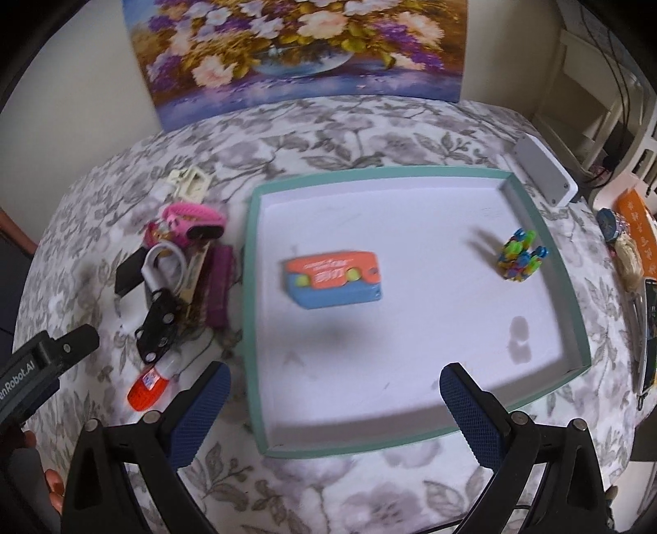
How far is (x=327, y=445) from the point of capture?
158 millimetres

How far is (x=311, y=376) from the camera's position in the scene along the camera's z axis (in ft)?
0.606

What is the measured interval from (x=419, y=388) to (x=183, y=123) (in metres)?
0.590

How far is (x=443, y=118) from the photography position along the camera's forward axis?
1.022 ft

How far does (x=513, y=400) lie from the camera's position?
6.30 inches

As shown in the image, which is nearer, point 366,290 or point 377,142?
point 366,290

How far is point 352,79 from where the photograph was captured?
12.74 inches

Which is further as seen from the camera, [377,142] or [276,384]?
[377,142]

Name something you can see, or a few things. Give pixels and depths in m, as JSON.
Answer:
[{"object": "multicolour block toy", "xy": [520, 257], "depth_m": 0.170}, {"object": "teal-rimmed tray", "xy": [545, 229], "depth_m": 0.192}, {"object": "orange-and-blue box", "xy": [334, 276], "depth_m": 0.190}]

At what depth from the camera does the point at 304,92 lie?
0.345m

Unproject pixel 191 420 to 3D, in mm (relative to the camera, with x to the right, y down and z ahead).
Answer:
(-49, 46, 69)

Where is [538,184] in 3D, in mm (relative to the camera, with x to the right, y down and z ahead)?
(293, -150, 248)

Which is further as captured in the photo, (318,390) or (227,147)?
(227,147)

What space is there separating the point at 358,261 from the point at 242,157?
0.756ft

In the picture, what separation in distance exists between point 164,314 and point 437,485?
0.263 metres

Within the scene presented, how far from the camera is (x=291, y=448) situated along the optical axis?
0.505ft

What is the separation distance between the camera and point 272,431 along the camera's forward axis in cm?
16.7

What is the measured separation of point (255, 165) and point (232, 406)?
277 mm
